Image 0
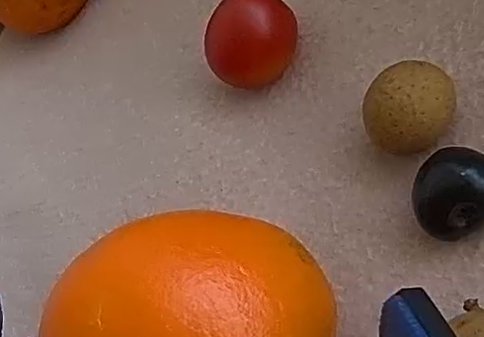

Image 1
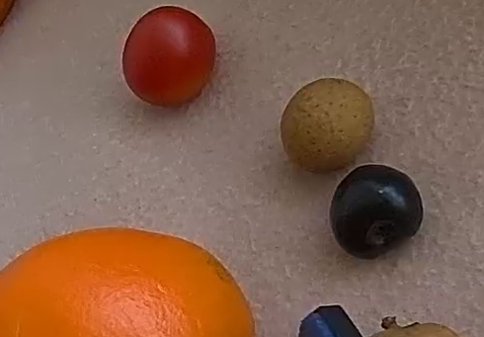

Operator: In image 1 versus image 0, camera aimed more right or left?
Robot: Right
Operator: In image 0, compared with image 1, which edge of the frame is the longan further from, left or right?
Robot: Left
